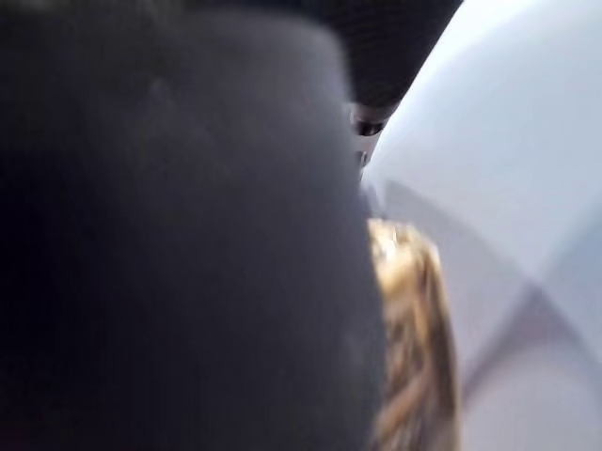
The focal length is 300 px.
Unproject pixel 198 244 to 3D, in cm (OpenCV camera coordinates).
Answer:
(-1.4, 0.1, 4.7)

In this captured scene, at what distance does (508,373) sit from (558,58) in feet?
0.343

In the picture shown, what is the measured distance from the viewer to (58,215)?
0.042 m

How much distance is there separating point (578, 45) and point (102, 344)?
0.506 feet

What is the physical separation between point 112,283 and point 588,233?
9.1 cm

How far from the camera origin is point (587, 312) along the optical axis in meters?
0.059

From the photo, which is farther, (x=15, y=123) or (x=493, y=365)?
(x=493, y=365)

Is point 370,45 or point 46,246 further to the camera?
point 370,45

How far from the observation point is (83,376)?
40 millimetres

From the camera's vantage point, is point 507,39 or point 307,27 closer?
point 307,27

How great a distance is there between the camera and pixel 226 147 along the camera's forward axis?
0.050 m

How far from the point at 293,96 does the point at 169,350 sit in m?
0.044

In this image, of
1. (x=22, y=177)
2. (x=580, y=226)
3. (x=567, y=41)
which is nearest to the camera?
(x=22, y=177)

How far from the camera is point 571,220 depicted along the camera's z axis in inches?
2.49

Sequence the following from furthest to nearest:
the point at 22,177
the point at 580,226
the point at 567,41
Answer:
1. the point at 567,41
2. the point at 580,226
3. the point at 22,177

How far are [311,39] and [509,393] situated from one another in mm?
84

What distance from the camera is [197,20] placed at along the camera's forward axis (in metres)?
0.051

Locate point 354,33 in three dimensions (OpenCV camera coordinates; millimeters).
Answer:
(16, -51, 72)

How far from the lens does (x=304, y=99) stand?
0.048 meters

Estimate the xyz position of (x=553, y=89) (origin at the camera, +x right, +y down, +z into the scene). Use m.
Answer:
(0.088, -0.050, 0.096)

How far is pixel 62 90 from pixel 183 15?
0.024 meters

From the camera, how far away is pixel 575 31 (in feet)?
0.312

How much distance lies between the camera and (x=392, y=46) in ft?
0.253
